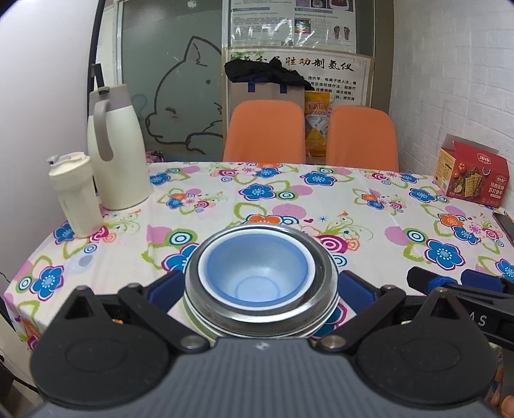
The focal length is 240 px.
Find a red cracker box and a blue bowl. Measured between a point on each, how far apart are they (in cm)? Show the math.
Red cracker box: at (457, 177), depth ~ 48.5 cm
Blue bowl: at (249, 269), depth ~ 27.6 cm
Gap in the image plane ~ 56.2 cm
Depth gap = 48.5 - 27.6 = 20.9 cm
Total distance = sqrt(gap in the image plane**2 + depth gap**2) = sqrt(56.2**2 + 20.9**2) = 60.0 cm
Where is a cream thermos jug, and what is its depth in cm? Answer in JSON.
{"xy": [115, 137], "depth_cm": 37.1}
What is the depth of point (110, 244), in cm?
34.4
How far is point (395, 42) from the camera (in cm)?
104.5
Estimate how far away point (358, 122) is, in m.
1.005
